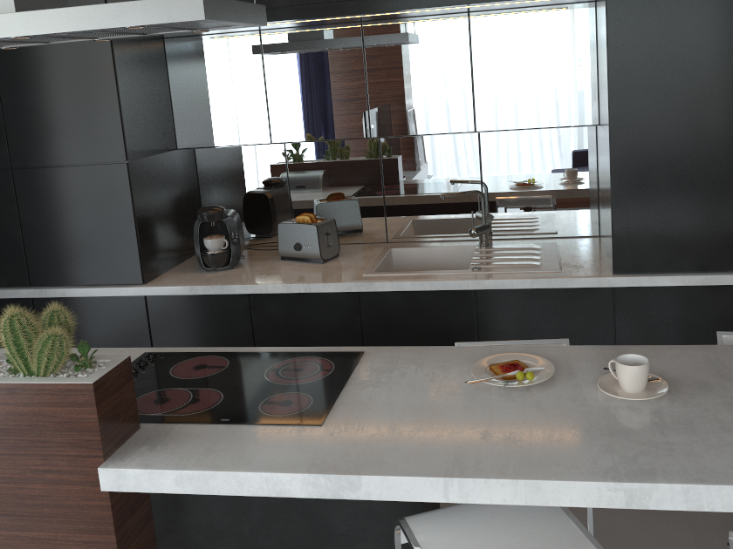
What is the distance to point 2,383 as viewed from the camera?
196 cm

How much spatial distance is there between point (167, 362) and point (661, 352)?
5.06 feet

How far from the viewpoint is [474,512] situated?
1.81 m

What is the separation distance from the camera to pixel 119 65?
333cm

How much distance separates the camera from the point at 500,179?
3732mm

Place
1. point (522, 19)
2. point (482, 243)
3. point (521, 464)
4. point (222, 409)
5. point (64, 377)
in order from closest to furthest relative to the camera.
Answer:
1. point (521, 464)
2. point (64, 377)
3. point (222, 409)
4. point (522, 19)
5. point (482, 243)

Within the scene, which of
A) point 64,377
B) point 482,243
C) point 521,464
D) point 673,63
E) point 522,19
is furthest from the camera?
point 482,243

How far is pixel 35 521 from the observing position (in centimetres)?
205

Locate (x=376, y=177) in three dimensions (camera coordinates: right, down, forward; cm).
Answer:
(5, -49, 386)

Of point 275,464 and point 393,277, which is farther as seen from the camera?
point 393,277

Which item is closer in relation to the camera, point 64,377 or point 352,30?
point 64,377

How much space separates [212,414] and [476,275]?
1442 millimetres

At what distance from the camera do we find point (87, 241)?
3549 mm

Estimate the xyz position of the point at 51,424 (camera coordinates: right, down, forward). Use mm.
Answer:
(-766, 363, 1962)

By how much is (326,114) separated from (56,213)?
131cm

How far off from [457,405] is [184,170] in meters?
2.36

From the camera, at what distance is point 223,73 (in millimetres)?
3684

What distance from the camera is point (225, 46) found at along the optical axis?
3.64 metres

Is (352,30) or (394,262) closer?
(352,30)

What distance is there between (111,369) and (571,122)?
2298 mm

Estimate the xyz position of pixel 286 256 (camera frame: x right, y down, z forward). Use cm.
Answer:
(-38, -9, 375)

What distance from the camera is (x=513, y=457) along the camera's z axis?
70.7 inches

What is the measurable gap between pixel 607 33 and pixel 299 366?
5.53 feet
